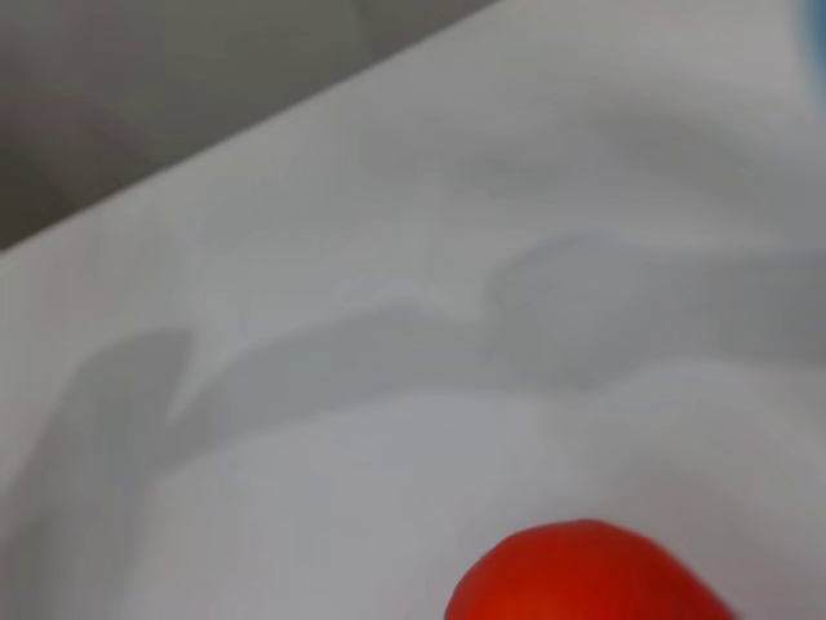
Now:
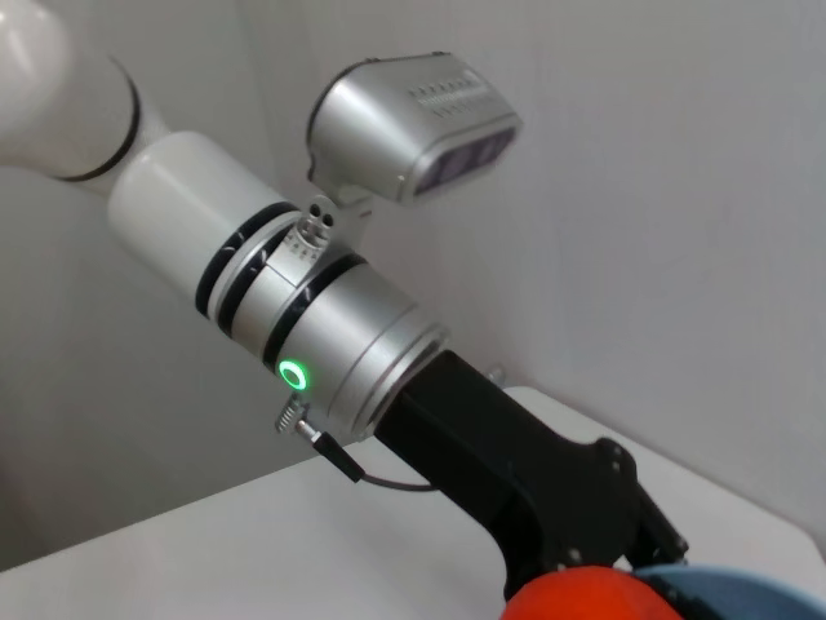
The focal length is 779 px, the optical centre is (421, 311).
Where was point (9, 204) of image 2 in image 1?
out of view
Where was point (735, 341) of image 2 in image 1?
out of view
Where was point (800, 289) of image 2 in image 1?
out of view
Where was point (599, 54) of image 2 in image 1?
out of view
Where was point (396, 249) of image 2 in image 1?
out of view
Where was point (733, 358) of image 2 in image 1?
out of view
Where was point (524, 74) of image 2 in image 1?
out of view
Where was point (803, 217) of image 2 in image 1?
out of view
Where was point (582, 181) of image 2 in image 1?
out of view
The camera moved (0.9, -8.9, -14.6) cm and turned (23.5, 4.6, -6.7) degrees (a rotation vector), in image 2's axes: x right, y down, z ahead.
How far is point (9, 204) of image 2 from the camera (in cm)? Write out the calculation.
Same point in image 1: out of view, so can't triangulate
Estimated depth ~ 113.5 cm
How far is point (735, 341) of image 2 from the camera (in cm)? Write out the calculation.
Same point in image 1: out of view, so can't triangulate
Estimated depth ~ 53.5 cm
